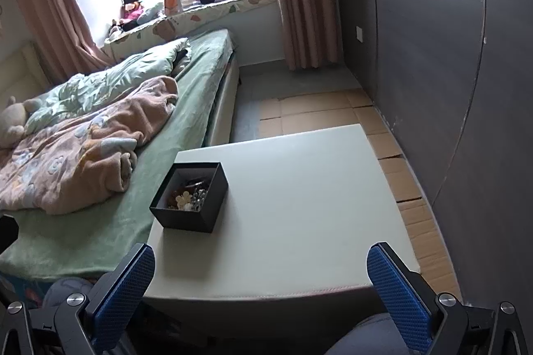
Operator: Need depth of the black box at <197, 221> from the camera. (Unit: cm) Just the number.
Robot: 40
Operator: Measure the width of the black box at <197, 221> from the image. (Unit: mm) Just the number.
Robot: 122
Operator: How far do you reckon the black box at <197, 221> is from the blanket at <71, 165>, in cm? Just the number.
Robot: 42
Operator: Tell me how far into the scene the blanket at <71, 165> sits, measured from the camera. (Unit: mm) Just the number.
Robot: 529
